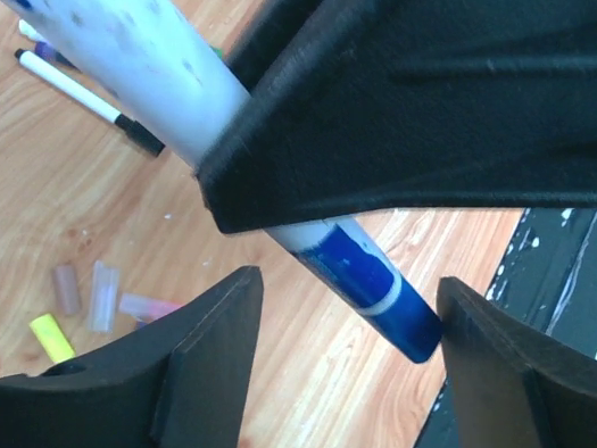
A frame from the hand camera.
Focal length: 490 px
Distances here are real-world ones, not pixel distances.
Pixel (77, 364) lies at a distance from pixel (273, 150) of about 4.7 cm.
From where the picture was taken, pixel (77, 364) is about 8.2 cm away.
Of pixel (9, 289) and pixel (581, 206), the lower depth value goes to pixel (581, 206).
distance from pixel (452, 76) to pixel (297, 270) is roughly 29.5 cm
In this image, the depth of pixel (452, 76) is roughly 6.4 cm.
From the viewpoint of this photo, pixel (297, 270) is 35.3 cm away.
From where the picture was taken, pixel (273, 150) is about 6.9 cm away.
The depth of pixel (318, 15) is 6.4 cm.
